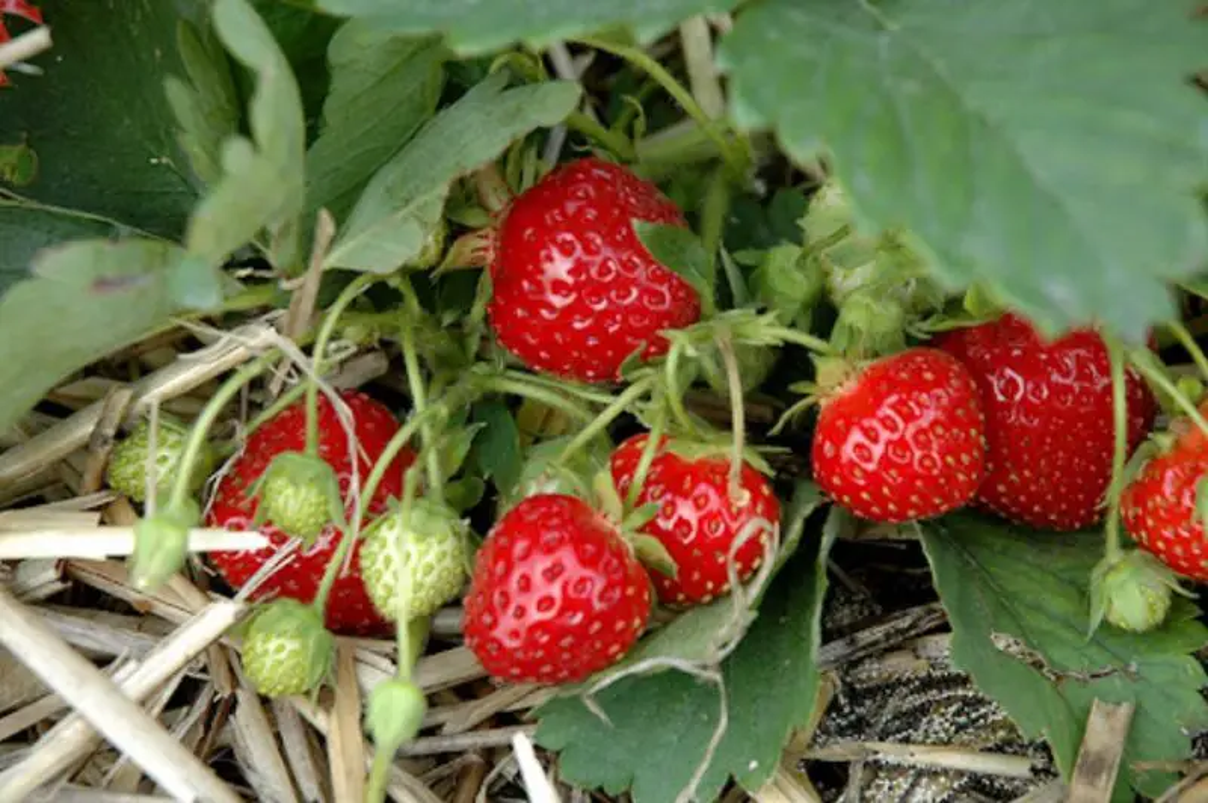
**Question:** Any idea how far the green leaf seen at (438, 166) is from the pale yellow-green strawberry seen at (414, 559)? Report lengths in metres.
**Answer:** About 0.059 m, straight-line.

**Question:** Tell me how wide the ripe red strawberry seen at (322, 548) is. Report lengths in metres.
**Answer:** Something like 0.033 m.

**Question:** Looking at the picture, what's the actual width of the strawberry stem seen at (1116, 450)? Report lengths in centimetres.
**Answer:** I'd estimate 0.2 cm.

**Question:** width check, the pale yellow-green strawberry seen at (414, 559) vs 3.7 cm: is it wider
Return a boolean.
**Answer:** False

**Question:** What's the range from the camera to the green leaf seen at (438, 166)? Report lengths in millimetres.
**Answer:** 395 mm from the camera.

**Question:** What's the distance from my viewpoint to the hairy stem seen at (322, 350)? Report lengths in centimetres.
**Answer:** 40.6 cm, roughly.

